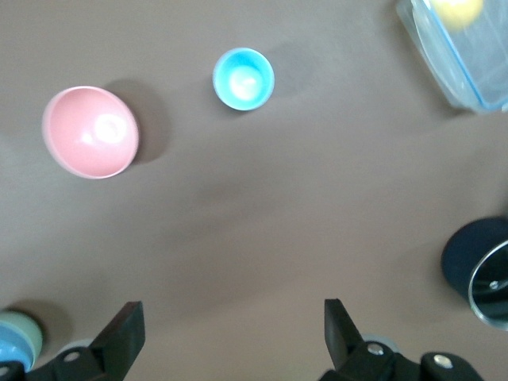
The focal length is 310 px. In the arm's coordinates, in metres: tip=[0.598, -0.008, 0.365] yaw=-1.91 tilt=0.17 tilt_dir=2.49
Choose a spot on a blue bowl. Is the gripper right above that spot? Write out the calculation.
Blue bowl: pixel (244, 78)
Where the gripper would land: (257, 168)
Gap right in the image ≈ -0.018 m
Gap up in the image ≈ 0.142 m
Image right, in the arm's axes = (cos(yaw), sin(yaw)) = (cos(-1.91), sin(-1.91)) = (-0.333, -0.943)
Image up, in the arm's axes = (-sin(yaw), cos(yaw)) = (0.943, -0.333)
Move = gap right · image right + gap up · image up = -0.018 · (-0.333, -0.943) + 0.142 · (0.943, -0.333) = (0.140, -0.030) m
New position = tip + move = (0.598, -0.008) + (0.140, -0.030) = (0.738, -0.038) m
Length of the move = √(0.140² + (-0.030)²) = 0.143 m
Lined up (within 0.02 m)? 0.143 ≥ 0.02, so no
